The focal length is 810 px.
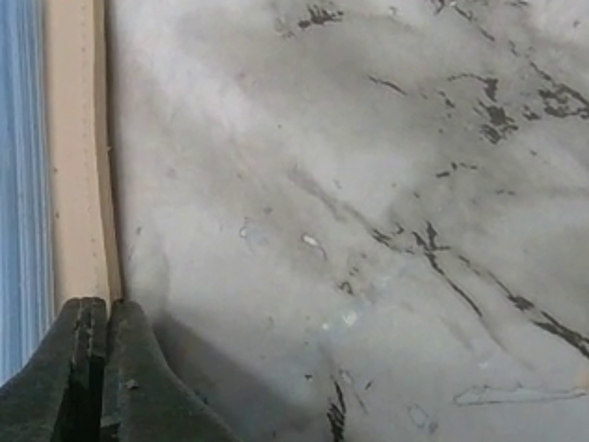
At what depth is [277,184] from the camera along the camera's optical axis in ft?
0.448

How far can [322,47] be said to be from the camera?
0.134 metres

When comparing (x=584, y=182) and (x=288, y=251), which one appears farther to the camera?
(x=288, y=251)

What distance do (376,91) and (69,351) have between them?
0.061m

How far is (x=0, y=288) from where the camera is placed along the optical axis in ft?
0.505

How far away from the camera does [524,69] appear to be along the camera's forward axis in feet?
0.383

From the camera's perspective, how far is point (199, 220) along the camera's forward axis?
0.145 metres

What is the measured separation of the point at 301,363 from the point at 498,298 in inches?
1.28

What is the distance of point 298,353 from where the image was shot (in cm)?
13.2

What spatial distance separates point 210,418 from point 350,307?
4.3cm

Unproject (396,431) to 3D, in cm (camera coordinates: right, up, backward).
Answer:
(1.4, -3.1, -12.2)

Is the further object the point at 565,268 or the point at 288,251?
the point at 288,251

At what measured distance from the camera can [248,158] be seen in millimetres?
140

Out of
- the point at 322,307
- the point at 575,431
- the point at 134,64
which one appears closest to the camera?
the point at 575,431

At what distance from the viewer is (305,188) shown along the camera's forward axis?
134 mm

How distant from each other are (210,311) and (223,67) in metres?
0.043

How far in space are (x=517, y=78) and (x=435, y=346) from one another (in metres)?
0.039

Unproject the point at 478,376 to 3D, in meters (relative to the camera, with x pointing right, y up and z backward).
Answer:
(0.024, -0.021, -0.117)

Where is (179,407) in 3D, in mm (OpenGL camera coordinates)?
(-13, -21, -91)

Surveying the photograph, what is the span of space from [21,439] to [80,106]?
91 millimetres

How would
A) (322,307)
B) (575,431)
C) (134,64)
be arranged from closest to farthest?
(575,431) → (322,307) → (134,64)

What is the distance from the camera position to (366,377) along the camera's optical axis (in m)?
0.125
